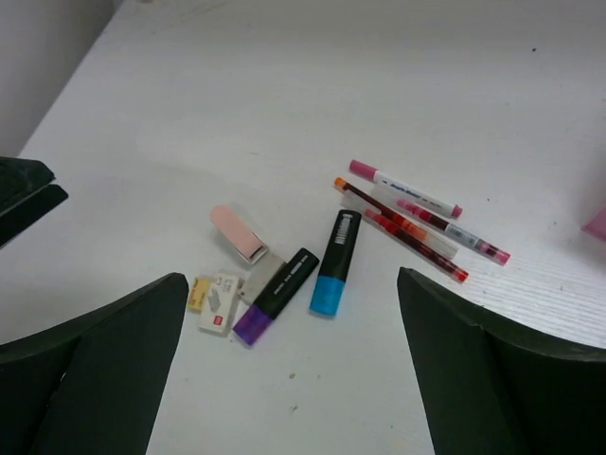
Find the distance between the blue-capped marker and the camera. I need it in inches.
13.9
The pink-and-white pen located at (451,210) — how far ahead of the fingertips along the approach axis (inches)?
6.3
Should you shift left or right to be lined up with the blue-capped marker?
right
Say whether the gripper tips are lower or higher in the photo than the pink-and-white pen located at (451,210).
lower
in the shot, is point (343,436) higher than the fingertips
no
